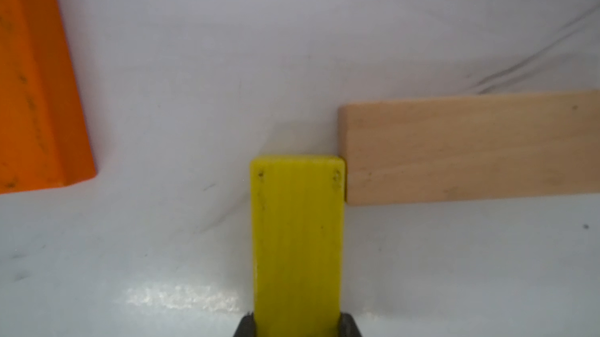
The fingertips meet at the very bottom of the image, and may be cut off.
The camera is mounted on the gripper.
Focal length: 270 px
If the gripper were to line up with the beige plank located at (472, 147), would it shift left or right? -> Right.
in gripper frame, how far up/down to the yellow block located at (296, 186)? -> Up: 5.2 cm.
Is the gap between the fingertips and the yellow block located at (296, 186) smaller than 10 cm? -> Yep.
